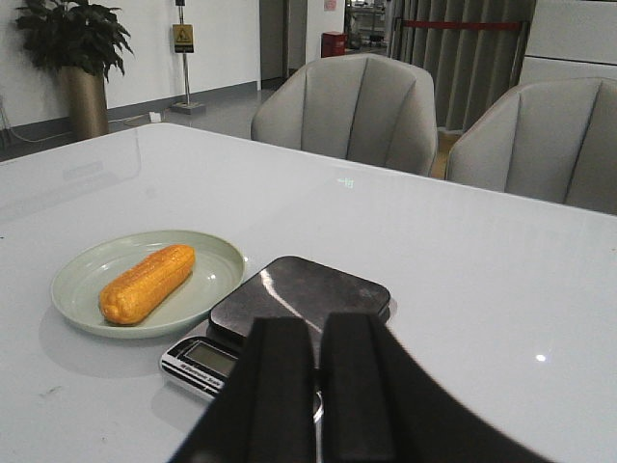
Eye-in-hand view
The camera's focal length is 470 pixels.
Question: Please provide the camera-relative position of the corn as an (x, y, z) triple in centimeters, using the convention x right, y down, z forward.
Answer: [-16.3, 7.0, 45.2]

